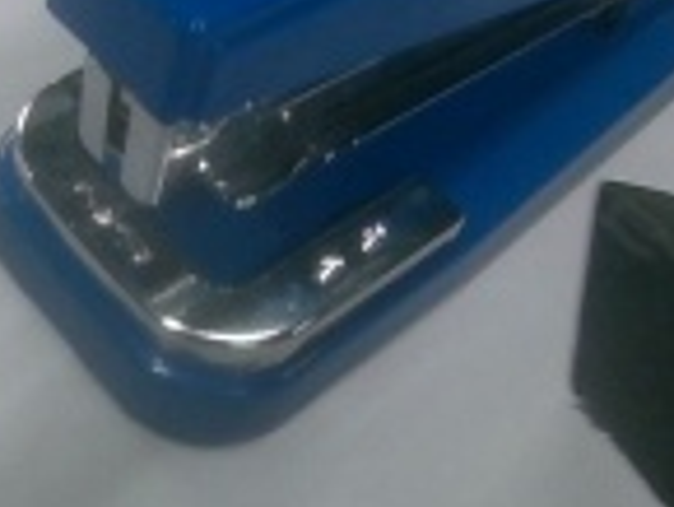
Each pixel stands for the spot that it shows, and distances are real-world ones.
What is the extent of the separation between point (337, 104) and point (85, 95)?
35mm

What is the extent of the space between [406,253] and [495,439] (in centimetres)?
2.8

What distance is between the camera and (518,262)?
0.163 m

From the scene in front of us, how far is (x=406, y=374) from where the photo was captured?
14.5 cm

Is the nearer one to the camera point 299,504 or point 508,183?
point 299,504

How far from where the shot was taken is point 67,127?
133 mm

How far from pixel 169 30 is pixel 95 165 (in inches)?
1.50

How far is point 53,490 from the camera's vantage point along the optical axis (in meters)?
0.122

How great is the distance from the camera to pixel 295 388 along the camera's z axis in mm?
132

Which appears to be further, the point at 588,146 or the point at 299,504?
the point at 588,146

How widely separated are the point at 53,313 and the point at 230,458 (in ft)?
0.100

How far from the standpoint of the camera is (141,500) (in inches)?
4.91

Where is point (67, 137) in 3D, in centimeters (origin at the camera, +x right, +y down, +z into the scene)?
(-3.6, -1.6, 13.2)

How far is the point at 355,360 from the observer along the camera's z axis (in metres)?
0.141

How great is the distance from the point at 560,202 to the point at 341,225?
0.164ft

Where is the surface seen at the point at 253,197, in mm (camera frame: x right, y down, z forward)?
(-11, -7, 127)

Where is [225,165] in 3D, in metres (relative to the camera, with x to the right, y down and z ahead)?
(-0.014, -0.011, 0.124)

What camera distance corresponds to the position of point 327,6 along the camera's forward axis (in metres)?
0.106

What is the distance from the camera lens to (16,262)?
5.34 inches

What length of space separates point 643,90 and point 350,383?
0.253 ft
